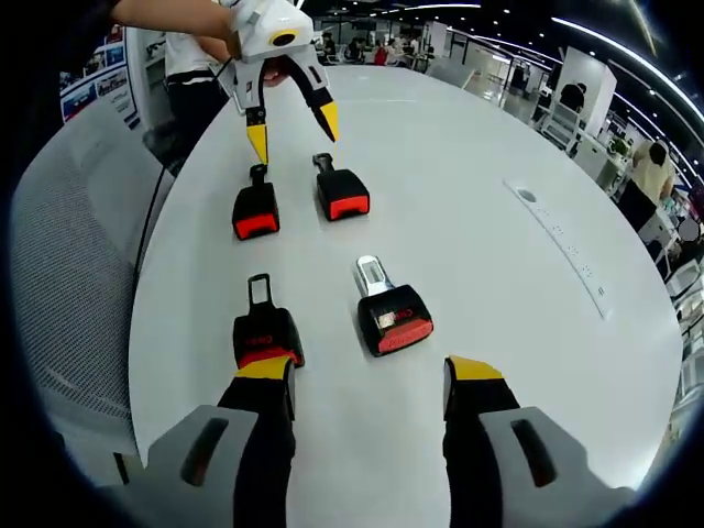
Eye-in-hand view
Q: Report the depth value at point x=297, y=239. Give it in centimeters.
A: The depth is 24.4 centimeters.
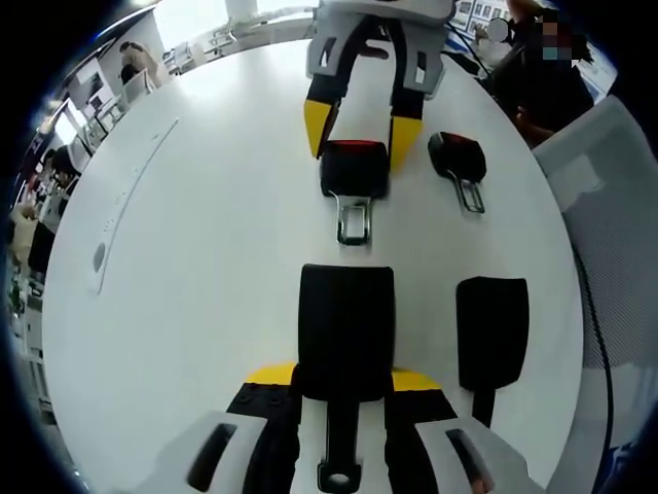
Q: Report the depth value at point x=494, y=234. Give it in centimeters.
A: The depth is 15.3 centimeters.
